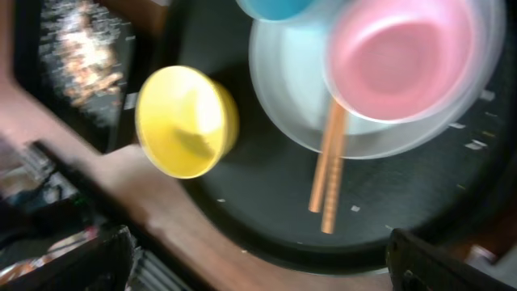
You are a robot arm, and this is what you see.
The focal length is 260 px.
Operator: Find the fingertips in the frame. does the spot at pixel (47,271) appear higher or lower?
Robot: Lower
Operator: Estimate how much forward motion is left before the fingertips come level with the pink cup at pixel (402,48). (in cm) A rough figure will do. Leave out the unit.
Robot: 16
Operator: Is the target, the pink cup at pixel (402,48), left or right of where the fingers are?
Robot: right
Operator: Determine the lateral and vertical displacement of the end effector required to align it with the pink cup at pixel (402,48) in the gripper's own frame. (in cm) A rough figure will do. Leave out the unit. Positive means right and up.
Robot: (12, 5)
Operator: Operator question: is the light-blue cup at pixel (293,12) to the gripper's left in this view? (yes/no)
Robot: No
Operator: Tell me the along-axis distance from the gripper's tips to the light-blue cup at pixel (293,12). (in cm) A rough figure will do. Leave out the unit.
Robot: 12
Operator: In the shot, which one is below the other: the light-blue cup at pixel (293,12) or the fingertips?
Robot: The fingertips
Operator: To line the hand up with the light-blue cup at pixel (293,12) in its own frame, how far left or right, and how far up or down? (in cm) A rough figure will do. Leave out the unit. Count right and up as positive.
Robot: (2, 8)
